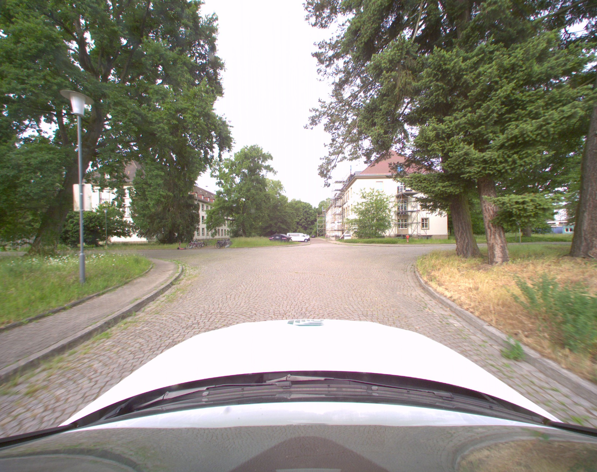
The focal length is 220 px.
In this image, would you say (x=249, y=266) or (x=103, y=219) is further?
(x=103, y=219)

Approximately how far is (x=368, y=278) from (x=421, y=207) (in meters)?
6.39

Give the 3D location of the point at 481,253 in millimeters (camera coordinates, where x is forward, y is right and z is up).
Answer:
(8857, 7097, -737)

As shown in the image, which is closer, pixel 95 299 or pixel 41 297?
pixel 41 297

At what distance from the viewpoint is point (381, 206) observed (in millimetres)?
37552

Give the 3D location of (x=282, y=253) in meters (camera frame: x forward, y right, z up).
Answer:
(18.72, -1.66, -1.52)

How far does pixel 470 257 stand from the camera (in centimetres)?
880

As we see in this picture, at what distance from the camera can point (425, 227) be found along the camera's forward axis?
41.6m

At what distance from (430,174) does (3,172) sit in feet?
67.8

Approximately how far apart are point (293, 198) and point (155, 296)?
73151 mm

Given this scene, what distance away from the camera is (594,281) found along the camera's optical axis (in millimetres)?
4832

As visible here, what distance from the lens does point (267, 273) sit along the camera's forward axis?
29.4ft

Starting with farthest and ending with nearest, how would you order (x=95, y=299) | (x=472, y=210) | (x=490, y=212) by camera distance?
(x=472, y=210) → (x=490, y=212) → (x=95, y=299)

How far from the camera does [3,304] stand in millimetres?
4400

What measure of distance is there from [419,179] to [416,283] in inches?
143

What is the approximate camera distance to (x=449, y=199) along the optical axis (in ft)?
27.6

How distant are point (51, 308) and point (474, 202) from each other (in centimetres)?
3712

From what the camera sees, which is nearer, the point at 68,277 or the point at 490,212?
the point at 68,277

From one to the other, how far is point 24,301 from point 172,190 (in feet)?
111

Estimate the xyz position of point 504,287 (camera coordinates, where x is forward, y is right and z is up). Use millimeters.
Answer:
(4633, 4179, -1086)

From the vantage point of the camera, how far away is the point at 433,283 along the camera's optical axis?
6190 mm

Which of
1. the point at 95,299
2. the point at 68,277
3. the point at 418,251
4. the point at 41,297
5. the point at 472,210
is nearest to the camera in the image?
the point at 41,297

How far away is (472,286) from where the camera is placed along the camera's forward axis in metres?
5.23
